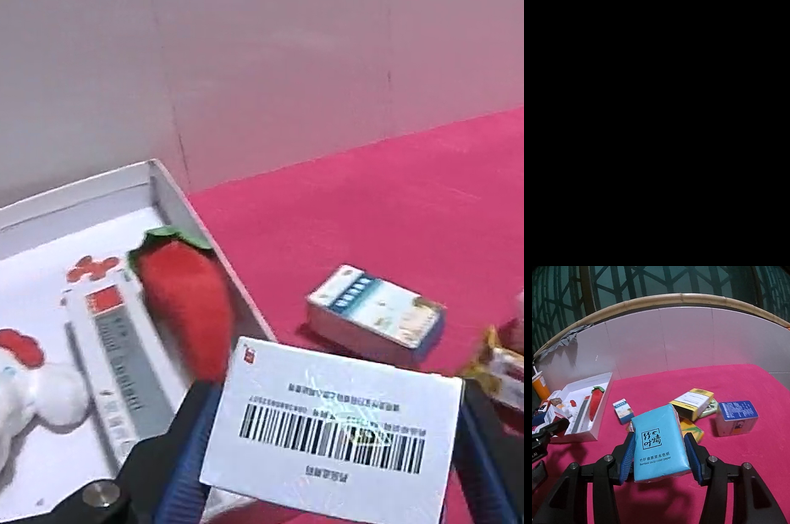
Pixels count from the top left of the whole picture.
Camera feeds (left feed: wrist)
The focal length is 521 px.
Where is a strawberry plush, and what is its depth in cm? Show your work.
Location: (183, 296)
Endpoints: (155, 320), (229, 285)
Size in the image = √((229 - 155)² + (320 - 285)²) = 82 px
Real size ≈ 4.4 cm
Distance from the camera = focal length · real size / size in the image = 521 · 4.4 / 82 = 28.0 cm
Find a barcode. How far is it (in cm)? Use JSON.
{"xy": [336, 432], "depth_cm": 9.6}
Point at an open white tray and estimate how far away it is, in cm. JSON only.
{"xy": [18, 228], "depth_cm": 35.4}
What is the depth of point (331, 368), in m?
0.10
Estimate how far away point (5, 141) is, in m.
0.33
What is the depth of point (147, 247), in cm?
28.1
